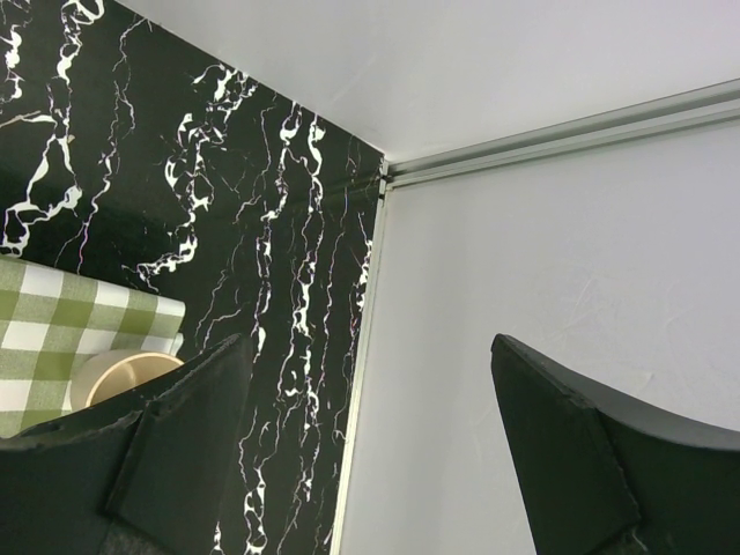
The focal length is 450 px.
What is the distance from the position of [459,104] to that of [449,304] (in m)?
0.243

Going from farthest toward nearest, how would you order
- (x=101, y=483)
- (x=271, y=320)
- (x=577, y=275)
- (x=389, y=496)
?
1. (x=389, y=496)
2. (x=271, y=320)
3. (x=577, y=275)
4. (x=101, y=483)

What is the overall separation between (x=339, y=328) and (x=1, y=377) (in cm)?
34.5

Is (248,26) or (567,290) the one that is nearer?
(248,26)

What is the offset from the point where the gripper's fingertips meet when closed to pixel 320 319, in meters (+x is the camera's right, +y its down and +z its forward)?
(-0.066, 0.027, 0.420)

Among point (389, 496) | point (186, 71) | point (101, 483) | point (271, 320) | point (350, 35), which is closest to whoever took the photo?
point (101, 483)

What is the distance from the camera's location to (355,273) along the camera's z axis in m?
0.610

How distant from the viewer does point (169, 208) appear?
0.438 metres

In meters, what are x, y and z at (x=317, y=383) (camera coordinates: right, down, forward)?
(-0.071, 0.125, 0.564)

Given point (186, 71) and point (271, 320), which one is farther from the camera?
point (271, 320)

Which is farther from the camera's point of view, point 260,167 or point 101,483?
point 260,167

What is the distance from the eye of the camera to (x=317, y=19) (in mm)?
397

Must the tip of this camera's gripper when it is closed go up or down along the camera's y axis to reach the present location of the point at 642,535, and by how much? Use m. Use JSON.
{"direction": "down", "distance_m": 0.019}

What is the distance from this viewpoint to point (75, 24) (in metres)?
0.383

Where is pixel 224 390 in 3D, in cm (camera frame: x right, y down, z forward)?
(-4.0, 2.8, 11.9)

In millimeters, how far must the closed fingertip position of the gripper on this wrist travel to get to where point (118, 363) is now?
241

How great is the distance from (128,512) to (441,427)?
52.1 cm

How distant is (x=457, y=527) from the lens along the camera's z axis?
1.704ft

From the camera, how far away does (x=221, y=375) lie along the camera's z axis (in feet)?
0.385

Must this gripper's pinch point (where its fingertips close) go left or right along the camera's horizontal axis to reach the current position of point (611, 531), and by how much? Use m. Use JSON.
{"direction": "right", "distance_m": 0.041}

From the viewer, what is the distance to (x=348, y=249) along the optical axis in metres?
0.601

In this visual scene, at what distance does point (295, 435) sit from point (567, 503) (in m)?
0.489

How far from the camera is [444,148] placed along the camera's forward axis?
0.612 meters

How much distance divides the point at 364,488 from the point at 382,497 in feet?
0.105

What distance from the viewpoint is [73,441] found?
0.063 meters

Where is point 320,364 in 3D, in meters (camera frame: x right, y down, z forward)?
(-0.067, 0.103, 0.568)

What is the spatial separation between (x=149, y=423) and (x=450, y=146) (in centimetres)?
58.1
